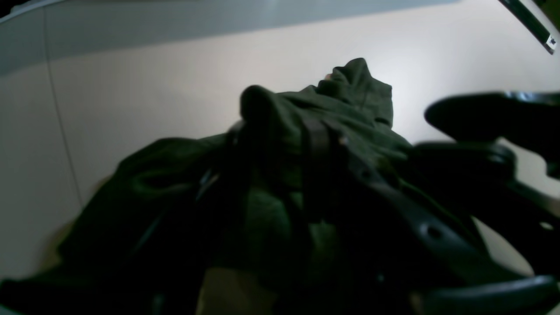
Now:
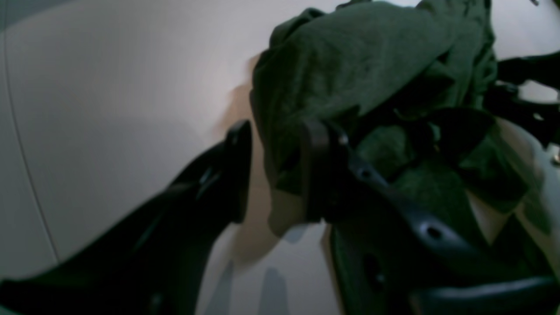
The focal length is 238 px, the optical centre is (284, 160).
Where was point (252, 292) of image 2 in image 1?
out of view
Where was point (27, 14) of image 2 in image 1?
[87, 61]
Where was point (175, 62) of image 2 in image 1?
[211, 111]
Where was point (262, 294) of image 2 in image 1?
out of view
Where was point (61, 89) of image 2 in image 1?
[113, 134]
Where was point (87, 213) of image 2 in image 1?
hidden
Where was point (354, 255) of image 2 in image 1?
on the gripper
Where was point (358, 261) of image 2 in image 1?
on the gripper
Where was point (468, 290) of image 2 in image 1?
on the gripper
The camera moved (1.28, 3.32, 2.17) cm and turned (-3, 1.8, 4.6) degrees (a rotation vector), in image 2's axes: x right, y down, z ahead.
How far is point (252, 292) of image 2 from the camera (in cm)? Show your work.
In image 1: out of view, so can't triangulate
Depth ~ 15.2 cm
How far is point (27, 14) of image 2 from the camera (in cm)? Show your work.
In image 1: (87, 61)
Lens distortion: too large to triangulate
Depth ~ 20.1 cm
